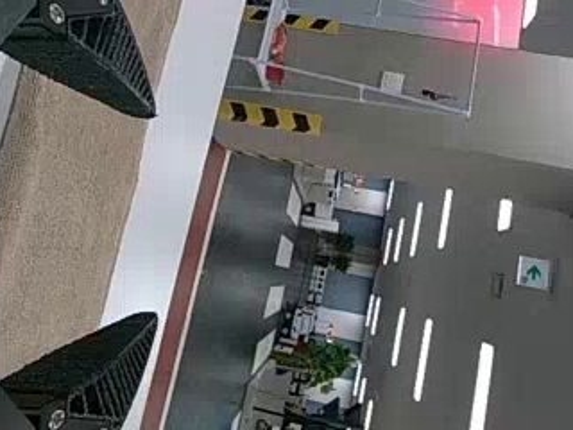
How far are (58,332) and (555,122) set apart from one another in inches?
97.82

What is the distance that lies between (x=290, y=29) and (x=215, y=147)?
40.51 inches

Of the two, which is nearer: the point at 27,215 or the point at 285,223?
the point at 27,215

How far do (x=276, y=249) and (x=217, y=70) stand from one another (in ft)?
19.84

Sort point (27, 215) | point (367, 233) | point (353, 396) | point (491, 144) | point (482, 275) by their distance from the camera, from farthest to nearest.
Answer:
point (367, 233)
point (353, 396)
point (482, 275)
point (491, 144)
point (27, 215)

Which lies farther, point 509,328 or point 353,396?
point 353,396

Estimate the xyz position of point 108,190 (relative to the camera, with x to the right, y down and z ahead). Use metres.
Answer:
(-0.185, -0.025, 0.417)

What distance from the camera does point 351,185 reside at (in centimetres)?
1337.4

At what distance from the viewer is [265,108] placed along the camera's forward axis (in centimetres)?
230.9

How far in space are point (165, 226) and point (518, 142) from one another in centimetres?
214.4

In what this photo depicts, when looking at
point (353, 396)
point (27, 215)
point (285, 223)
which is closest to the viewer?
point (27, 215)

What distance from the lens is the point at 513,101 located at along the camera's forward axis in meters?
2.12

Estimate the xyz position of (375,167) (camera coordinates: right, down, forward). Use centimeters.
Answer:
(62.7, -33.4, 270.4)

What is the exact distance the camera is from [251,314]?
5.56m

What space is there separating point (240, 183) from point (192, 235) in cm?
110.5

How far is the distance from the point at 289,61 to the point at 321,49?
20.9 cm

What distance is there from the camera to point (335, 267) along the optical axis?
13769 mm

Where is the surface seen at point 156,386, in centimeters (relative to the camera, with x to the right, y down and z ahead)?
(-88.6, 117.5, 272.0)

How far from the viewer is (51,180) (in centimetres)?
33.9

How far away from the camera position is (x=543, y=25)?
12.378 feet

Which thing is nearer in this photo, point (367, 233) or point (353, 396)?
point (353, 396)

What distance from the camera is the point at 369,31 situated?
7.594 ft

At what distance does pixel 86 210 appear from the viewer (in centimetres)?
39.1
